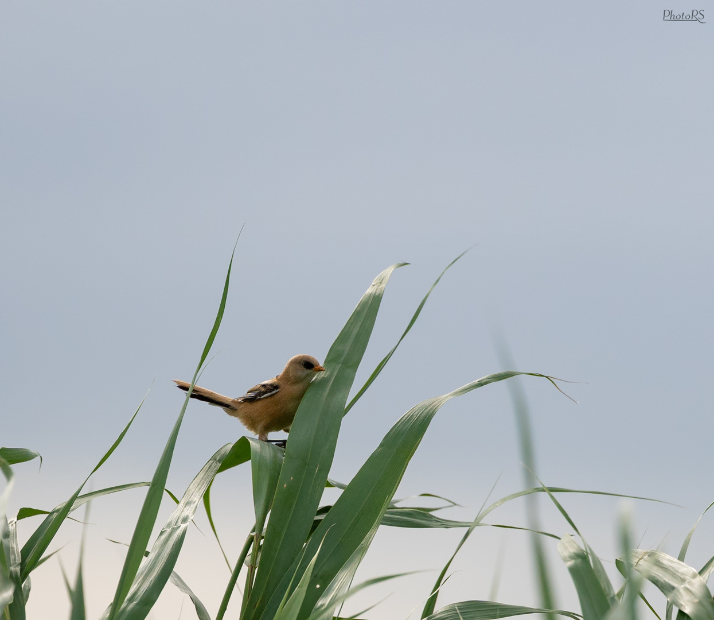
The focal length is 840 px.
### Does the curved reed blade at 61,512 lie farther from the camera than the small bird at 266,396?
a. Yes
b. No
b.

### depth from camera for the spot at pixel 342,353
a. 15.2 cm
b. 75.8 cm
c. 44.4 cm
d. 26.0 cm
b.

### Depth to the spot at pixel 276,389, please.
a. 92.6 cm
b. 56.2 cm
a.

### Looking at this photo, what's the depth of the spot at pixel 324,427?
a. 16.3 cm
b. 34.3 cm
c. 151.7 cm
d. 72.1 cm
d.

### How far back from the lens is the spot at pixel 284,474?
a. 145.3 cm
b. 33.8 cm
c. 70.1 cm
c.

